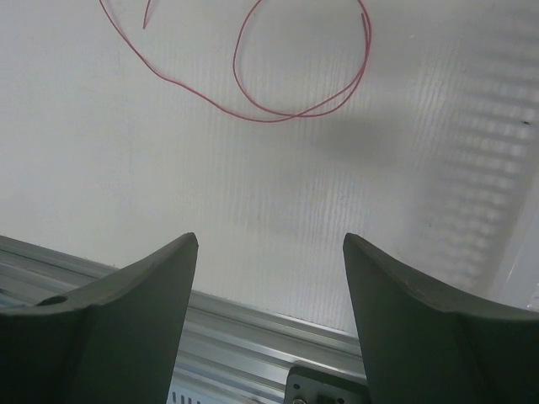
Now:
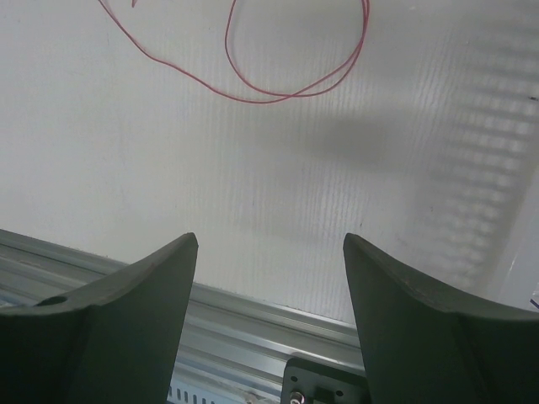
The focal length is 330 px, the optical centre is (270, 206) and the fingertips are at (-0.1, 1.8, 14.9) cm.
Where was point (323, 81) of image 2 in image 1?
[327, 102]
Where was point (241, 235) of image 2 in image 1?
[244, 238]
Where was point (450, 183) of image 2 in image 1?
[452, 185]
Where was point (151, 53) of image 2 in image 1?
[161, 72]
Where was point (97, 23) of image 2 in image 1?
[109, 43]
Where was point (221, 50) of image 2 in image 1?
[228, 71]
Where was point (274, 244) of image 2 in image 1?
[278, 253]
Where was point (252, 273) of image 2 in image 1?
[255, 283]
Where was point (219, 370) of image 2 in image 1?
[222, 377]
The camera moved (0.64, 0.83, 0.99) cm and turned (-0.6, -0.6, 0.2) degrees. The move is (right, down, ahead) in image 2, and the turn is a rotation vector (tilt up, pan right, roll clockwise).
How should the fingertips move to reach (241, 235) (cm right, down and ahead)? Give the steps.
Same point in image 1: (244, 238)
Lens distortion: small
Corrected for the turn = (244, 238) rotated by (0.6, 0.6, -0.2) degrees = (248, 235)
Disparity in x = 248 - 241 = 7 px, too small to triangulate
Estimated depth: about 27.1 cm
Right of the camera = (x - centre x) * depth / focal length = (241 - 270) * 27.1 / 330 = -2.4 cm
Down from the camera = (y - centre y) * depth / focal length = (235 - 206) * 27.1 / 330 = 2.4 cm
Offset = (right, down, depth) - fingertips = (-2.4, 2.4, 27.1) - (-0.1, 1.8, 14.9) = (-2.3, 0.6, 12.2) cm
Between the fingers? no
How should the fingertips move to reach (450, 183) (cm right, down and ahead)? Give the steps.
Same point in image 1: (452, 185)
Lens distortion: small
Corrected for the turn = (452, 185) rotated by (0.6, 0.6, -0.2) degrees = (457, 181)
Disparity in x = 457 - 450 = 7 px, too small to triangulate
Estimated depth: about 20.9 cm
Right of the camera: about 11.6 cm
Down from the camera: about -1.5 cm
Offset = (right, down, depth) - fingertips = (11.6, -1.5, 20.9) - (-0.1, 1.8, 14.9) = (11.7, -3.3, 6.0) cm
Between the fingers? no
